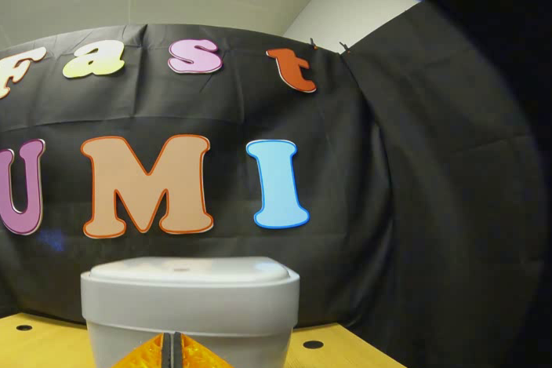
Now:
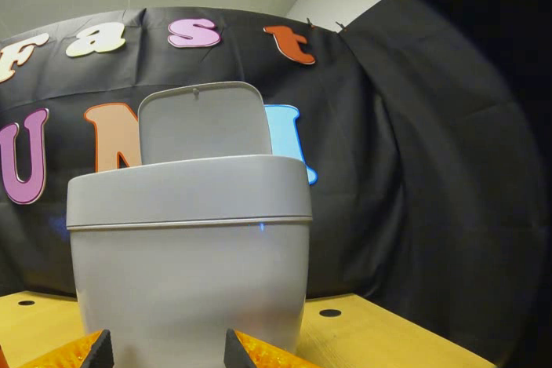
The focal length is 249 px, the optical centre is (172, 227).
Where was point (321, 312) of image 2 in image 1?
[305, 344]
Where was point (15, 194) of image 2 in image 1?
[11, 223]
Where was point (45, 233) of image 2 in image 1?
[40, 262]
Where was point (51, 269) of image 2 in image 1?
[46, 296]
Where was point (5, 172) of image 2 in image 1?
[1, 199]
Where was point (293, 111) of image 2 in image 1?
[290, 147]
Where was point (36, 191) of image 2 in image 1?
[33, 224]
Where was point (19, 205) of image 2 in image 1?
[16, 234]
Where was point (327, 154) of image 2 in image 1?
[321, 191]
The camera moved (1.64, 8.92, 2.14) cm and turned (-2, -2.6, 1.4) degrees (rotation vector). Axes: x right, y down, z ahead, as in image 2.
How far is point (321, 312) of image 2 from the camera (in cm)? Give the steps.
Same point in image 1: (305, 344)
Lens distortion: too large to triangulate
Estimated depth: about 52.8 cm
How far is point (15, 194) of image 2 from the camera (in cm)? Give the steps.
Same point in image 1: (11, 223)
Lens distortion: too large to triangulate
Estimated depth: about 67.1 cm
